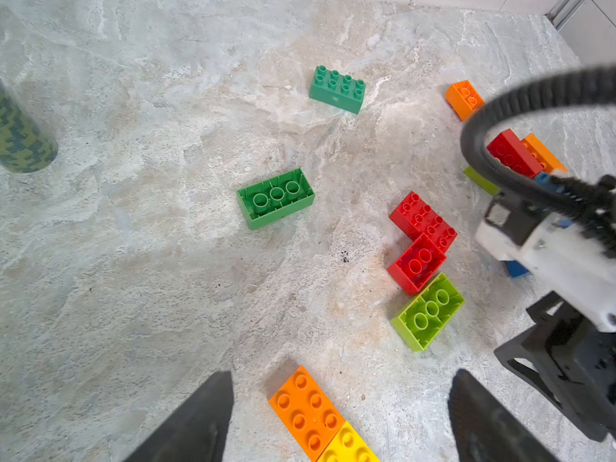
planar TCP move to the green can - 24.2 centimeters left, then 3.4 centimeters up.
the red lego seen at (420, 261) lateral displacement relative to the gripper - 7.3 centimeters right.
the orange brick seen at (311, 417) alignment move from the tool axis - 2.1 centimeters left, then 11.9 centimeters down.
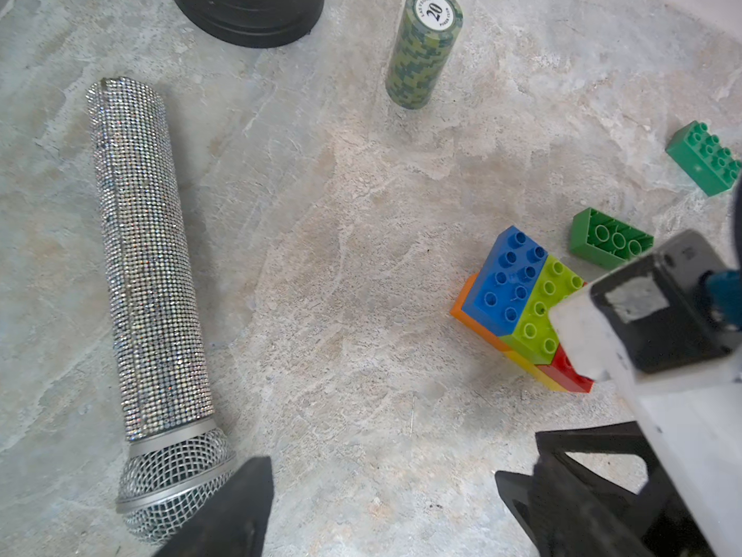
planar TCP move to the cylinder seen at (431, 15) - 1.9 centimeters right, then 12.0 centimeters up.
the blue brick seen at (505, 283) lateral displacement relative to the gripper - 6.6 centimeters right.
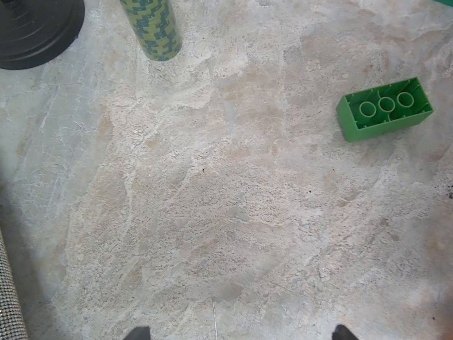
planar TCP move to the lime-green brick seen at (378, 110) - 10.9 centimeters right, then 4.9 centimeters up.
